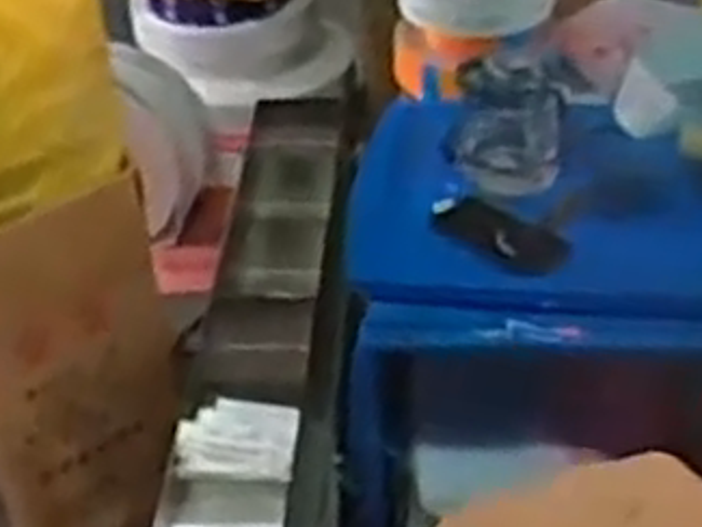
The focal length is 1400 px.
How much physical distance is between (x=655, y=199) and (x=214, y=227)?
2.972ft

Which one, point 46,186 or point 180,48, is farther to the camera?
point 180,48

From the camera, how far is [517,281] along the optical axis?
1.591 metres

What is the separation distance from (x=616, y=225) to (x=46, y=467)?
0.738 m

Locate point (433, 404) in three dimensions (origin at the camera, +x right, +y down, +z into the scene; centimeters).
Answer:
(9.3, 16.3, 162.6)

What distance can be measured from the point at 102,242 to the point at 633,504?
129.6cm

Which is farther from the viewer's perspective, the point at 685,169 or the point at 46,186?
the point at 685,169

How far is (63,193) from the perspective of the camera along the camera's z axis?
145.3 cm

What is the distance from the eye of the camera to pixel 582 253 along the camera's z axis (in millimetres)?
1702

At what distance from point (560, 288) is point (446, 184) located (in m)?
0.222

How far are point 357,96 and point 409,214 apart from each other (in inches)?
31.52

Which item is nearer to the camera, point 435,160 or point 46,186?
point 46,186

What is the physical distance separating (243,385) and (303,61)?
2.893 feet

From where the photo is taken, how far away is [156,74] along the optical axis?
220.2 cm

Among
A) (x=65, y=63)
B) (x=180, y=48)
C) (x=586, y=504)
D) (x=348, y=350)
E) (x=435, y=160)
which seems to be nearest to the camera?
(x=586, y=504)

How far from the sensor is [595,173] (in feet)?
5.615

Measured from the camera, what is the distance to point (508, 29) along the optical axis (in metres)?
1.787

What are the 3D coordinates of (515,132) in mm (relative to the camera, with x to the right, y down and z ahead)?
(198, -159, 1722)

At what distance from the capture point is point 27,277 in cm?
147.1

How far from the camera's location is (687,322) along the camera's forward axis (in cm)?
151.8

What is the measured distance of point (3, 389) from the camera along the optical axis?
1.546m

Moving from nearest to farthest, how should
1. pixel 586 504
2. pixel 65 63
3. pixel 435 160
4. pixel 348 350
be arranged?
1. pixel 586 504
2. pixel 65 63
3. pixel 348 350
4. pixel 435 160

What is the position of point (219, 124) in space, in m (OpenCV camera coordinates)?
(-0.216, -0.228, 2.275)
